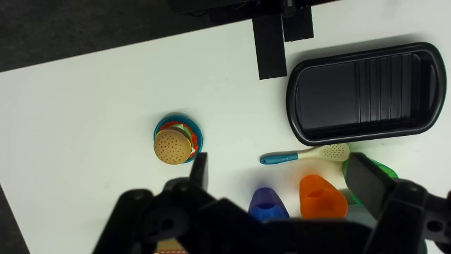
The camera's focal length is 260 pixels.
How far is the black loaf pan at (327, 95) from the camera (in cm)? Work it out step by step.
Actual span ≈ 15.3 cm
Opposite edges: (360, 51), (372, 139)
Apparent span = sqrt((372 - 360)^2 + (139 - 51)^2) = 89 px
Distance from the camera = focal length * actual span / apparent span = 260 * 15.3 / 89 = 44.7 cm
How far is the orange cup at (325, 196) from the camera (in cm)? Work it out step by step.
Actual span ≈ 7.5 cm
Opposite edges: (299, 196), (343, 196)
Apparent span = 343 - 299 = 44 px
Distance from the camera = focal length * actual span / apparent span = 260 * 7.5 / 44 = 44.3 cm
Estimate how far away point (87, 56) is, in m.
0.49
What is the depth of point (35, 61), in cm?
130.4
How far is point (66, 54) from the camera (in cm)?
128.3
